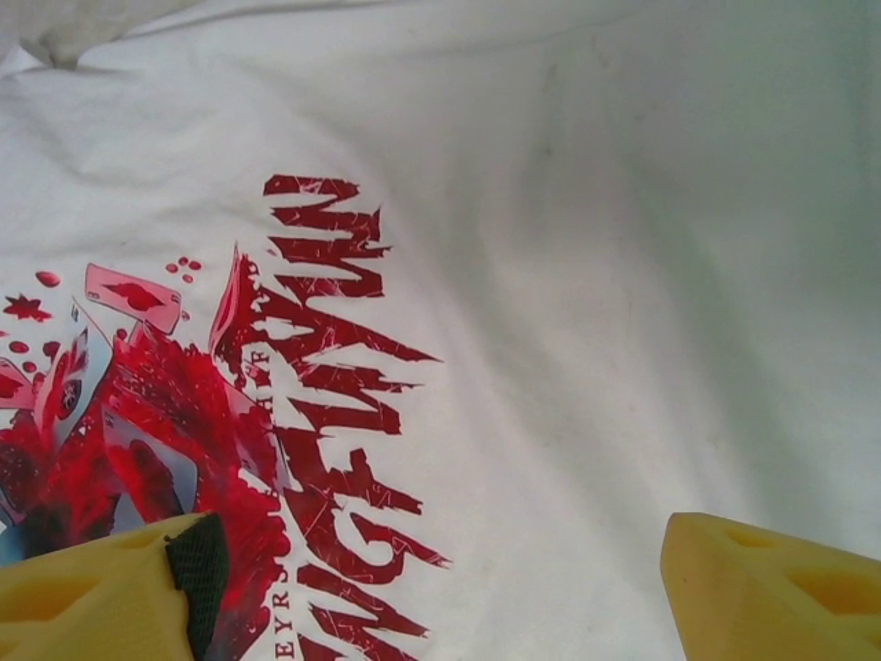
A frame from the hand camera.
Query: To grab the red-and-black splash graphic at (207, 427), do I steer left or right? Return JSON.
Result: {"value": "left"}
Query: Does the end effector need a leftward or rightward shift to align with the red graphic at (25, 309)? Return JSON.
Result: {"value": "left"}
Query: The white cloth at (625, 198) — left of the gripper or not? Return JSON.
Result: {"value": false}
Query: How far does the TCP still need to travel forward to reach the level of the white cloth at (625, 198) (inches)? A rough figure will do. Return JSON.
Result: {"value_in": 4}
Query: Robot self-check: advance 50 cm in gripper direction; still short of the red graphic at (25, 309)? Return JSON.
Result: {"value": false}
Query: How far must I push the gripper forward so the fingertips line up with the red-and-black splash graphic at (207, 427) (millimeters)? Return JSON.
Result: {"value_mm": 124}
